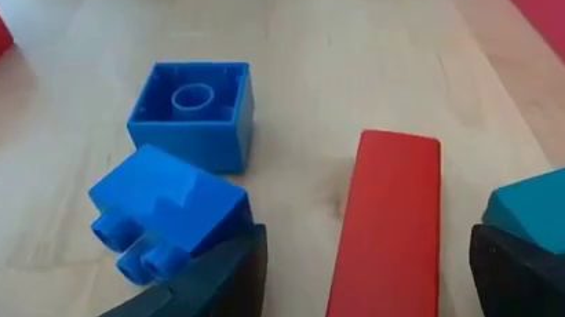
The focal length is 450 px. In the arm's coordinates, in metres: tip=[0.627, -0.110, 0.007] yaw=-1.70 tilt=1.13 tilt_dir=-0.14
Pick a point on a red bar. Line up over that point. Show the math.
Red bar: at (383, 263)
Where the gripper would land: (367, 252)
Offset right in the picture ~ 0.003 m
Offset up in the picture ~ -0.004 m
Picture right, in the arm's axes = (cos(yaw), sin(yaw)) = (cos(-1.70), sin(-1.70)) = (-0.129, -0.992)
Picture up, in the arm's axes = (-sin(yaw), cos(yaw)) = (0.992, -0.129)
Move = offset right * picture right + offset up * picture up = 0.003 * (-0.129, -0.992) + (-0.004) * (0.992, -0.129) = (-0.004, -0.002) m
Goal = tip + move = (0.627, -0.110) + (-0.004, -0.002) = (0.623, -0.112) m
Distance to move = sqrt((-0.004)**2 + (-0.002)**2) = 0.004 m
Lined up to begin with (within 0.02 m)? 0.004 < 0.02, so yes
